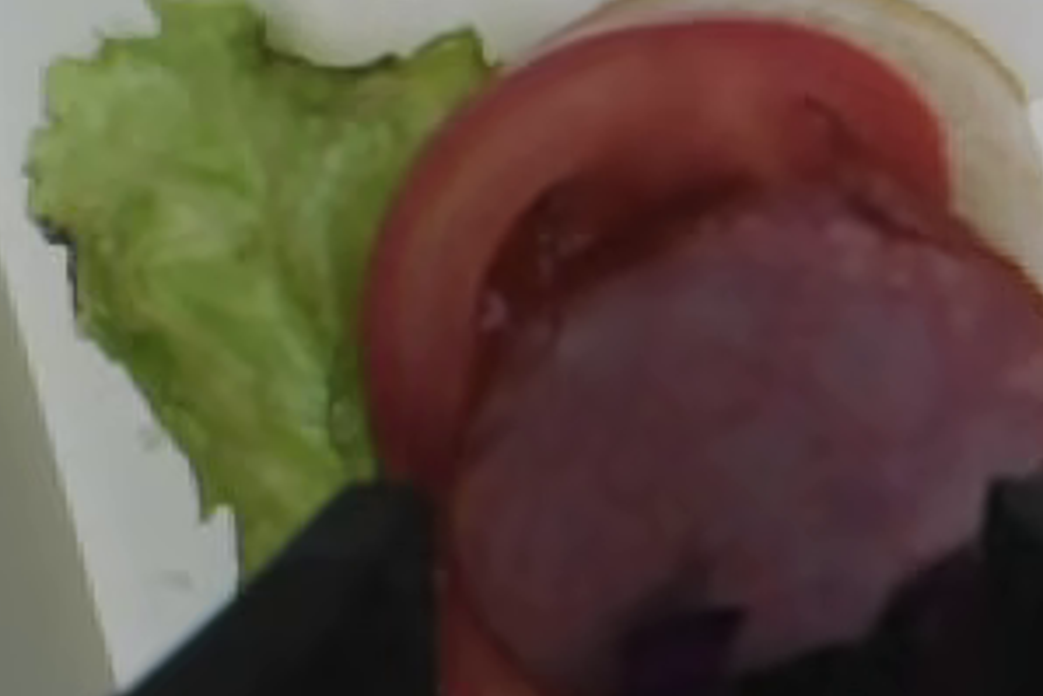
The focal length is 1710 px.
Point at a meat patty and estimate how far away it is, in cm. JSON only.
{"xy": [775, 414], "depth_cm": 16.1}
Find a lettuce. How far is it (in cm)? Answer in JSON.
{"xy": [215, 176], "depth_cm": 18.9}
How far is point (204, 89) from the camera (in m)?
0.185
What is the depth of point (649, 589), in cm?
16.5
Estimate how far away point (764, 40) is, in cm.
16.3
